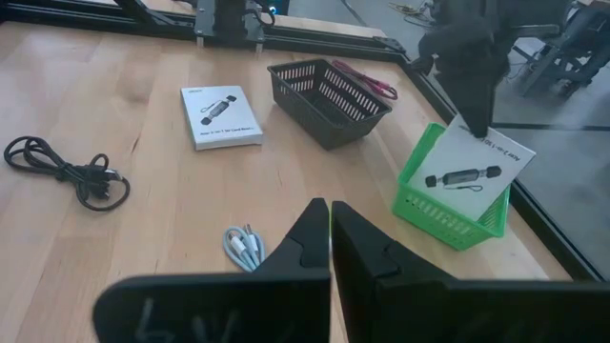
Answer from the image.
Relative to where the gripper currently aims, the green basket at (462,232) lies 159 mm right and 122 mm down.
Measured along the approach axis, the fingertips are short of the green basket at (462,232) by 191 mm.
